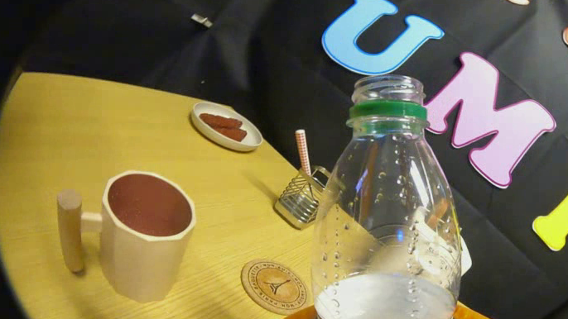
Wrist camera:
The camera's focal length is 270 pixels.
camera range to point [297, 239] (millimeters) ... 452
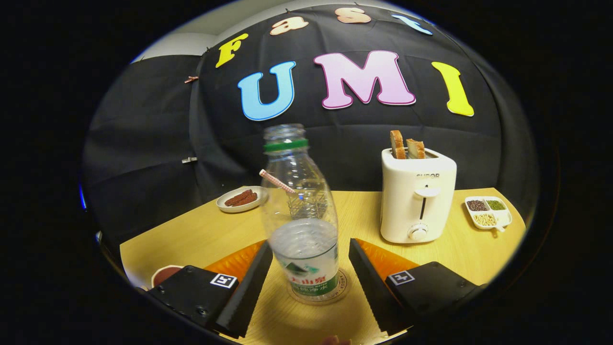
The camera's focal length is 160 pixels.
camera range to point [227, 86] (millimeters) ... 655
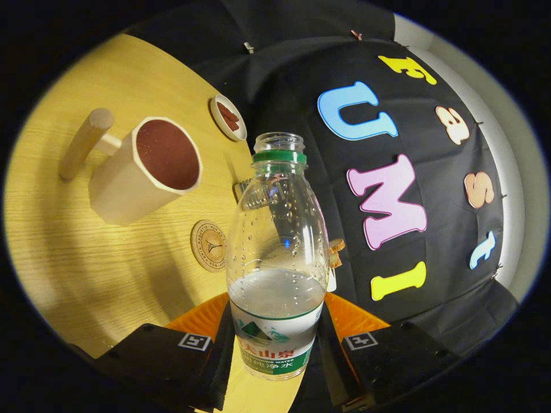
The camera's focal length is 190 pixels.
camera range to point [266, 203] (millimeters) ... 96
